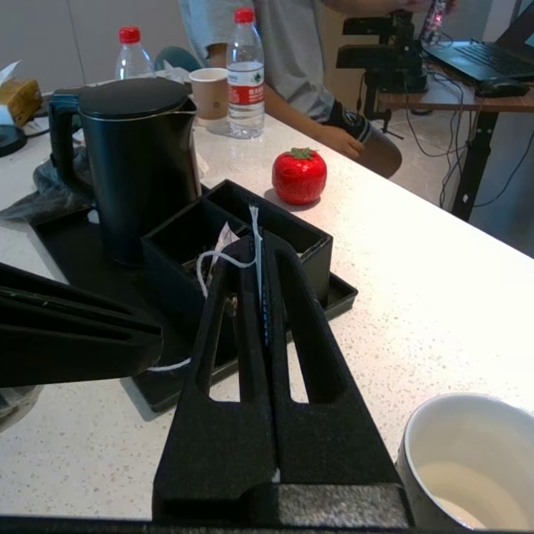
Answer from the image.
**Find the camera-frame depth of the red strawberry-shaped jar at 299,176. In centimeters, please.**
It's about 63.4 cm away.

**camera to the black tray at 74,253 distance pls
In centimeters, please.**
About 60.5 cm from the camera.

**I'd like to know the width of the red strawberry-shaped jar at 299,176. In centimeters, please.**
The red strawberry-shaped jar at 299,176: about 7.2 cm.

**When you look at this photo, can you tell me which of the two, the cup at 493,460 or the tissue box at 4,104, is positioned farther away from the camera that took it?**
the tissue box

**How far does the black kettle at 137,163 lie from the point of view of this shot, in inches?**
Maybe 19.4 in.

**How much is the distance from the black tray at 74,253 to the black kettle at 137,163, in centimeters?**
About 17.4 cm.

